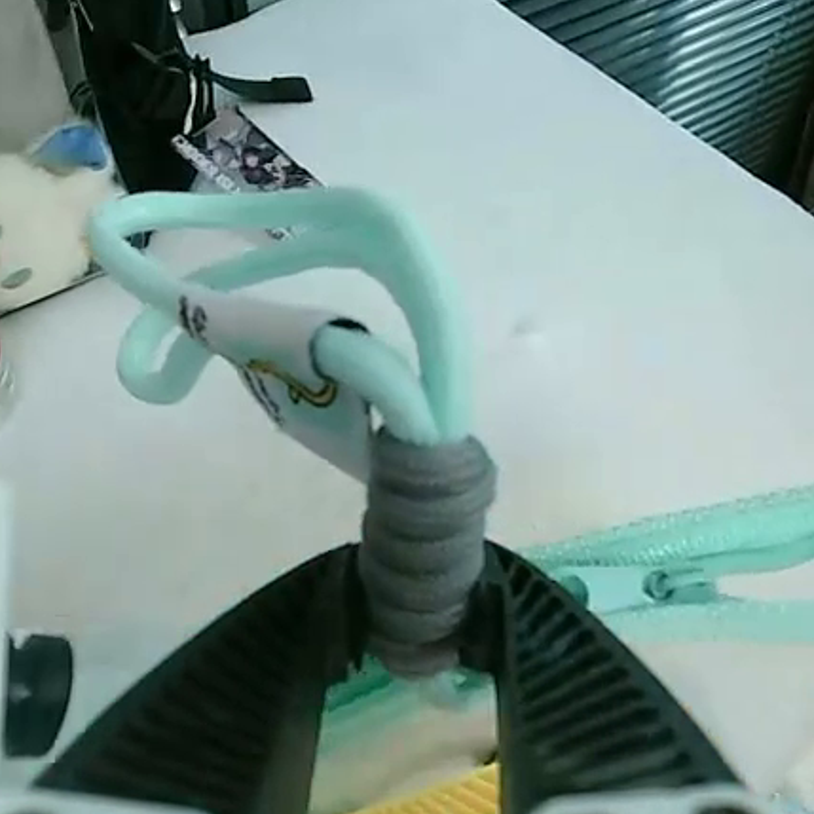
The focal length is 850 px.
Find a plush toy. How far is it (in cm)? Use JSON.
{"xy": [4, 209], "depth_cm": 43.2}
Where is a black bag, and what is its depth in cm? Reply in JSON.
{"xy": [145, 71], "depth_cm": 45.4}
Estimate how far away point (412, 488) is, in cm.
11.4
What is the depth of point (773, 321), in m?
0.47
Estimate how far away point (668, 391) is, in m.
0.44
